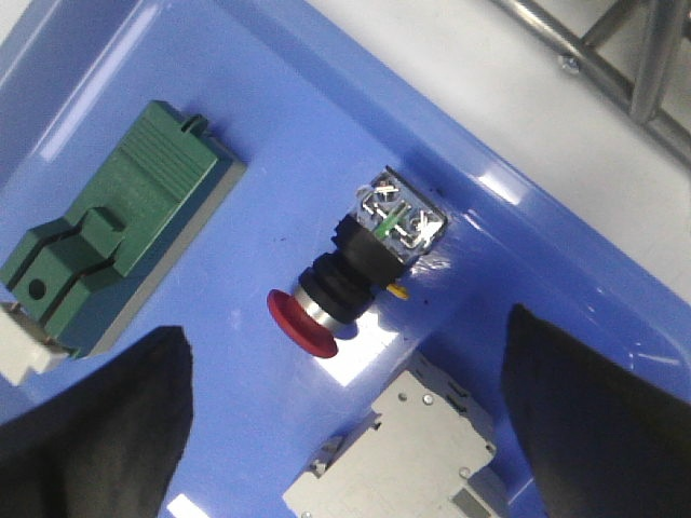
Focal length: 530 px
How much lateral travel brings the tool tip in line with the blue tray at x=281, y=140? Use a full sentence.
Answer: The left/right gap between the gripper fingers and the blue tray at x=281, y=140 measures 1.1 inches left.
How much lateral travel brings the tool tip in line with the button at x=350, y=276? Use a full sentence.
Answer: The left/right gap between the gripper fingers and the button at x=350, y=276 measures 0.1 inches right.
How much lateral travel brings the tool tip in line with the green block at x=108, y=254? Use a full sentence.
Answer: The left/right gap between the gripper fingers and the green block at x=108, y=254 measures 3.8 inches left.
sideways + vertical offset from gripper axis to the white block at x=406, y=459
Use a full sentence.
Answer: The sideways and vertical offset from the gripper's axis to the white block at x=406, y=459 is 0.9 inches right and 2.7 inches down.
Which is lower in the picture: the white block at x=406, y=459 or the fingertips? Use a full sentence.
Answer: In the picture, the white block at x=406, y=459 appears lower than the fingertips.
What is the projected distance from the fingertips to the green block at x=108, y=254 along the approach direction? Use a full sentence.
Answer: To be level with the green block at x=108, y=254, the gripper must still advance 4.2 inches.
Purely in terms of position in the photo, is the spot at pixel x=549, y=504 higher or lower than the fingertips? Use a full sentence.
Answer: The spot at pixel x=549, y=504 is lower in the photo.
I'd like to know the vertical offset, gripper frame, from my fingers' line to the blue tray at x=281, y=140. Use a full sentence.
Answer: The up/down move of the end effector in its own frame that lines it up with the blue tray at x=281, y=140 is 1.1 inches up.
